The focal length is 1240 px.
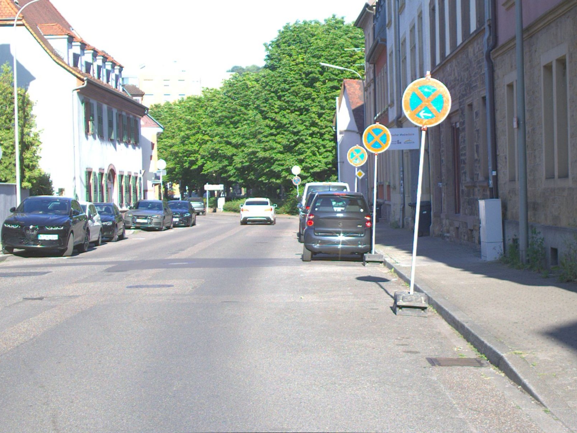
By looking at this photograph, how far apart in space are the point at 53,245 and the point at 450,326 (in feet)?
76.5

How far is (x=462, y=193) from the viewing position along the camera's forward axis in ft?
111

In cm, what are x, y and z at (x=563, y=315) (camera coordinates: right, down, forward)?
(315, 113, 1419)

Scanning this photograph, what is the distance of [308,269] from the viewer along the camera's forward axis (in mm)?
23776

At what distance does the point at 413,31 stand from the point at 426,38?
20.3 ft

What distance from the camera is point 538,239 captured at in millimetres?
21146

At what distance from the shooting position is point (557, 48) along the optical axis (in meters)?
19.7

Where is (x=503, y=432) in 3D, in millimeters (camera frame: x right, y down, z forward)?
(1481, 1471, 8509)

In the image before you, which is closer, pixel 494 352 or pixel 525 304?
pixel 494 352

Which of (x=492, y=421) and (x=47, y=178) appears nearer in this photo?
(x=492, y=421)

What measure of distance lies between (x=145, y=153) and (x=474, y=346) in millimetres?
61530

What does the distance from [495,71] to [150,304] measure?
1147 cm

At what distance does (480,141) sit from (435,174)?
1092 centimetres

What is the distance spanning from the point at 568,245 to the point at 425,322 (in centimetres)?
498

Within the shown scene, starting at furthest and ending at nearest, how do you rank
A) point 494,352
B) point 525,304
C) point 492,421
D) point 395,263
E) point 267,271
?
point 395,263
point 267,271
point 525,304
point 494,352
point 492,421

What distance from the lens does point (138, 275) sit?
915 inches

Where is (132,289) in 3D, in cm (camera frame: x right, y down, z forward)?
(-252, 118, 1994)

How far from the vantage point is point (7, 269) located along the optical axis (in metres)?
26.3

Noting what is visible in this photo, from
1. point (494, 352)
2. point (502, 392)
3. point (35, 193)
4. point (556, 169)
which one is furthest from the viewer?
point (35, 193)

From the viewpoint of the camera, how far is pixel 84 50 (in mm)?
61928

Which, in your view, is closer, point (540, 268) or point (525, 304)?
point (525, 304)

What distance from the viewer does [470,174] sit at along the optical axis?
32900mm

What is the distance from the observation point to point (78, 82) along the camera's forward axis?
2247 inches
